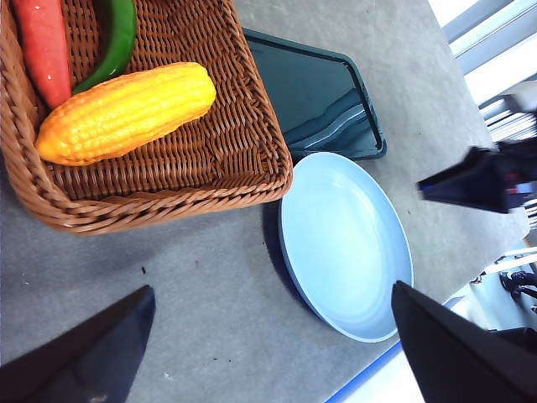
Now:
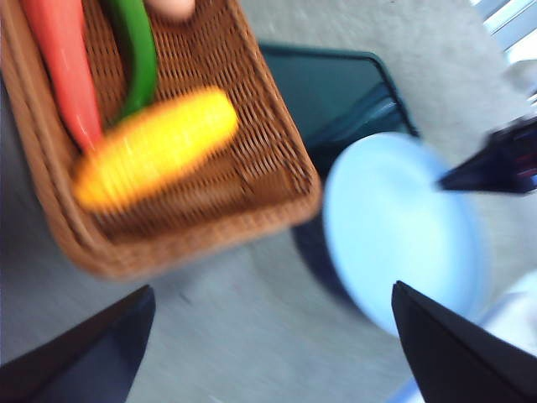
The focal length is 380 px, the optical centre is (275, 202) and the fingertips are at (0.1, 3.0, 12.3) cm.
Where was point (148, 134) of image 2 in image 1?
[122, 93]
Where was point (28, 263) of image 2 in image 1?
out of view
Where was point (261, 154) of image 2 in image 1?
[236, 134]
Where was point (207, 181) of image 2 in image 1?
[178, 156]
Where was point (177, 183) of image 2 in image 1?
[146, 152]
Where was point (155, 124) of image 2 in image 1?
[129, 85]
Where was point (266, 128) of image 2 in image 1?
[243, 107]
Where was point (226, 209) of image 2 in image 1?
[195, 185]
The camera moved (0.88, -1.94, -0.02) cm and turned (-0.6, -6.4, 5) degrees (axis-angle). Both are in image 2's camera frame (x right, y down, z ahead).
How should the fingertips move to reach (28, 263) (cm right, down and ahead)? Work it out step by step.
In image 1: out of view, so can't triangulate
Depth by eye ~ 24.7 cm
Right of the camera ~ -15.9 cm
Down from the camera ~ 3.9 cm
From the fingertips = (right, down, depth) - fingertips = (-15.9, 3.9, 24.7) - (0.1, 3.0, 12.3) = (-16.0, 0.9, 12.4) cm
Between the fingers? no
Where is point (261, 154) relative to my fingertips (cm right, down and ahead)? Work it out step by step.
In image 1: (236, 134)
Lens distortion: small
Corrected for the turn = (236, 134) rotated by (0.6, 6.4, -5) degrees = (273, 132)
Shift in y = 132 - 154 = -22 px
Pixels from centre = 132 - 202 = -70 px
Depth = (focal length * move down - pixels from centre * move ahead) / shift = (380 * (-1.94) - (-70) * (-0.02)) / (-22) = (-737.2 - 1.4) / (-22) = -738.6 / (-22) = 33.6 cm
Right of the camera = (x - centre x) * depth / focal length = (261 - 275) * 33.6 / 380 = -1.2 cm
Down from the camera = (y - centre y) * depth / focal length = (154 - 202) * 33.6 / 380 = -4.2 cm
From the fingertips = (right, down, depth) - fingertips = (-1.2, -4.2, 33.6) - (0.1, 3.0, 12.3) = (-1.3, -7.2, 21.3) cm
Between the fingers? no
